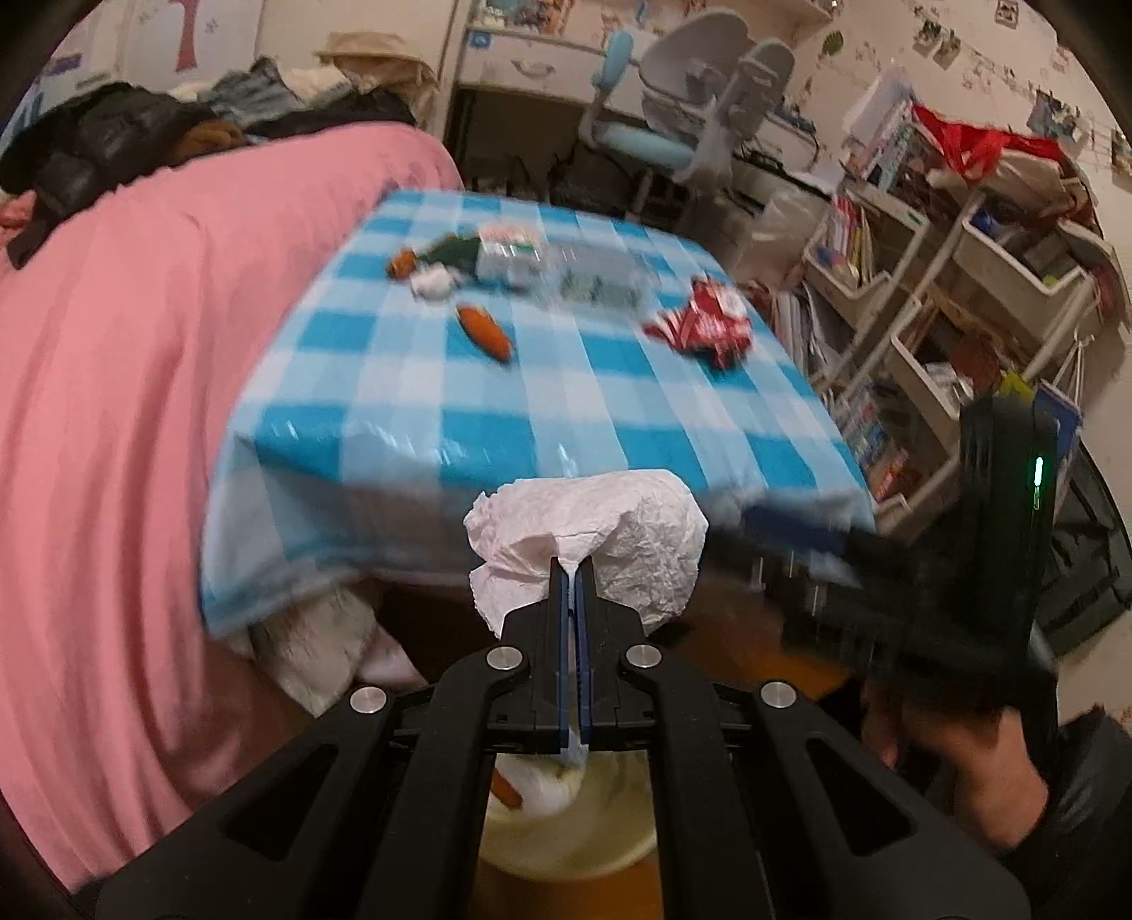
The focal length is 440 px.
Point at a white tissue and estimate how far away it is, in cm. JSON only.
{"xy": [642, 529], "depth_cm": 13.2}
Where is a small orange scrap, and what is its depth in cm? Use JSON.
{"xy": [477, 320], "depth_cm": 30.9}
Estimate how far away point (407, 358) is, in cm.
28.0
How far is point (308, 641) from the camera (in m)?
0.25
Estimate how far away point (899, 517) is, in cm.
68.5
